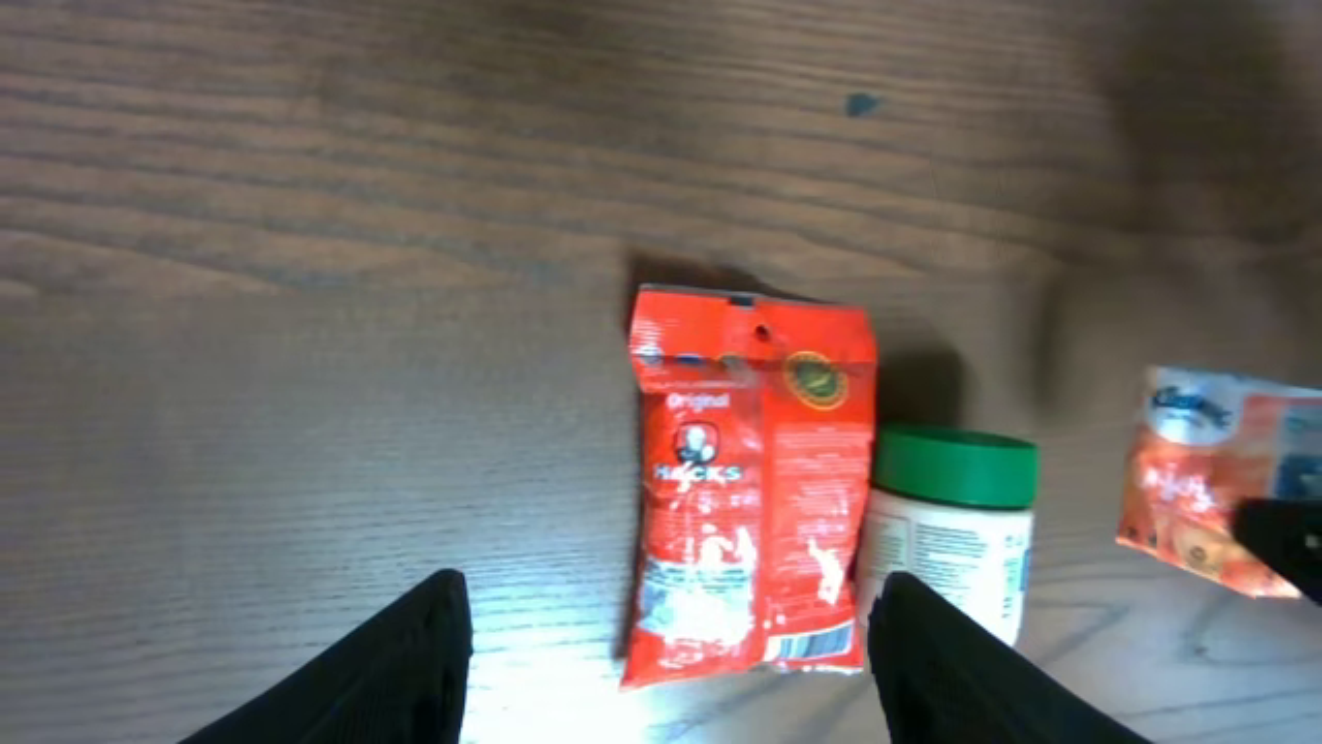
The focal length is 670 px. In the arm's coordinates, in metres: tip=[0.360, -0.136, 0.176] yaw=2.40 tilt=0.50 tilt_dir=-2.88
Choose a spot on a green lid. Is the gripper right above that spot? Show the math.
Green lid: at (947, 466)
Going straight down, the gripper lands at: (537, 437)
Offset right in the picture ≈ 0.149 m
Offset up in the picture ≈ -0.007 m
Picture right, in the arm's axes = (cos(yaw), sin(yaw)) = (cos(2.40), sin(2.40)) = (-0.737, 0.675)
Picture up, in the arm's axes = (-sin(yaw), cos(yaw)) = (-0.675, -0.737)
Move = offset right × picture right + offset up × picture up = 0.149 × (-0.737, 0.675) + (-0.007) × (-0.675, -0.737) = (-0.105, 0.106) m
Target = tip + move = (0.360, -0.136) + (-0.105, 0.106) = (0.255, -0.030) m
Distance to move = √((-0.105)² + 0.106²) = 0.149 m
Lined up (within 0.02 m)? 0.149 ≥ 0.02, so no
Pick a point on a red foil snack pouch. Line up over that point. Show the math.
Red foil snack pouch: at (754, 364)
Going straight down, the gripper lands at: (537, 437)
Offset right in the picture ≈ 0.082 m
Offset up in the picture ≈ 0.030 m
Picture right, in the arm's axes = (cos(yaw), sin(yaw)) = (cos(2.40), sin(2.40)) = (-0.737, 0.675)
Picture up, in the arm's axes = (-sin(yaw), cos(yaw)) = (-0.675, -0.737)
Move = offset right × picture right + offset up × picture up = 0.082 × (-0.737, 0.675) + 0.030 × (-0.675, -0.737) = (-0.081, 0.033) m
Target = tip + move = (0.360, -0.136) + (-0.081, 0.033) = (0.279, -0.103) m
Distance to move = √((-0.081)² + 0.033²) = 0.087 m
Lined up already (within 0.02 m)? 0.087 ≥ 0.02, so no
